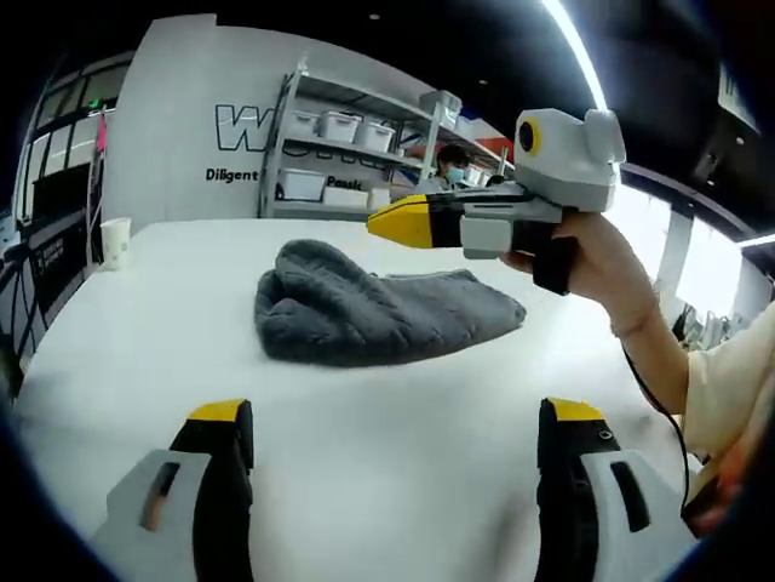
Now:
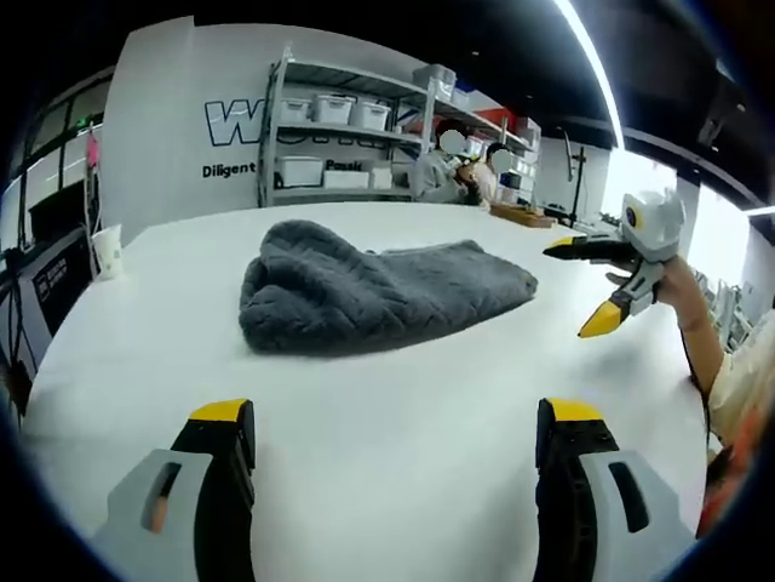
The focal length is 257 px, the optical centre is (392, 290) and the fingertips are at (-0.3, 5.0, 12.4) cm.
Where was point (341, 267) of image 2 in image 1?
[352, 287]
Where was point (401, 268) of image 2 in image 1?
[403, 292]
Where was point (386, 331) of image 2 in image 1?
[393, 349]
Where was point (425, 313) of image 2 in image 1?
[426, 335]
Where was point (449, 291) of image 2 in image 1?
[447, 316]
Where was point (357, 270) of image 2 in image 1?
[366, 292]
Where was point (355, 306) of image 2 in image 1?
[365, 324]
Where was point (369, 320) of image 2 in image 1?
[378, 338]
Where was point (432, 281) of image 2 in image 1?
[432, 306]
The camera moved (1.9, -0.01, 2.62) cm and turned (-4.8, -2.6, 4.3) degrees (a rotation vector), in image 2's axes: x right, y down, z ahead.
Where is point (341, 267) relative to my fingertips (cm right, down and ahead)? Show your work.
Same point in image 1: (352, 287)
Lens distortion: small
With the camera's turn undone = (352, 287) rotated by (4.8, 2.6, -4.3) degrees = (363, 268)
Parallax in x = 363 - 341 = 22 px
Pixels from centre = 363 - 392 = -29 px
Depth = (focal length * move right - pixels from centre * move ahead) / parallax = (257 * 1.9 - (-29) * 2.62) / 22 = (488.3 - (-75.98)) / 22 = 564.28 / 22 = 25.6 cm
Right of the camera = (x - centre x) * depth / focal length = (341 - 392) * 25.6 / 257 = -5.1 cm
Down from the camera = (y - centre y) * depth / focal length = (267 - 290) * 25.6 / 257 = -2.3 cm
From the fingertips = (right, down, depth) - fingertips = (-5.1, -2.3, 25.6) - (-0.3, 5.0, 12.4) = (-4.8, -7.3, 13.2) cm
Between the fingers? no
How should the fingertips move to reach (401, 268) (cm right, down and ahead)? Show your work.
Same point in image 1: (403, 292)
Lens distortion: small
With the camera's turn undone = (403, 292) rotated by (4.8, 2.6, -4.3) degrees = (414, 269)
Parallax in x = 414 - 401 = 13 px
Pixels from centre = 414 - 392 = 22 px
Depth = (focal length * move right - pixels from centre * move ahead) / parallax = (257 * 1.9 - 22 * 2.62) / 13 = (488.3 - 57.64) / 13 = 430.66 / 13 = 33.1 cm
Right of the camera = (x - centre x) * depth / focal length = (401 - 392) * 33.1 / 257 = 1.2 cm
Down from the camera = (y - centre y) * depth / focal length = (268 - 290) * 33.1 / 257 = -2.8 cm
From the fingertips = (right, down, depth) - fingertips = (1.2, -2.8, 33.1) - (-0.3, 5.0, 12.4) = (1.5, -7.8, 20.7) cm
Between the fingers? no
